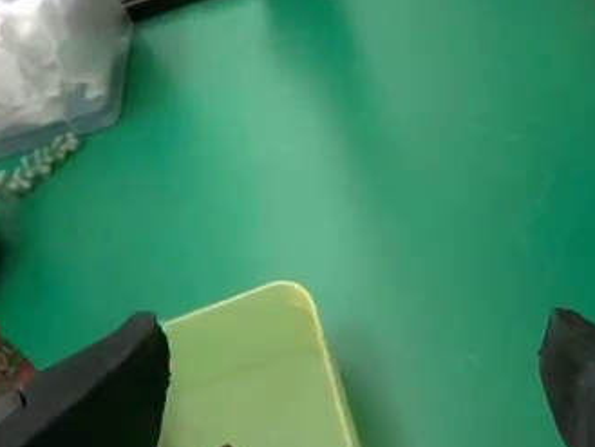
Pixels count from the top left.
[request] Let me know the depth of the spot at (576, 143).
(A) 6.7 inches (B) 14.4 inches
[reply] (B) 14.4 inches
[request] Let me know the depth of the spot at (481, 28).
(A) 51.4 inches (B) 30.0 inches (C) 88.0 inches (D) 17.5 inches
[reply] (D) 17.5 inches
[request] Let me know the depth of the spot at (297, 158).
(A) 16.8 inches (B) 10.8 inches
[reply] (A) 16.8 inches
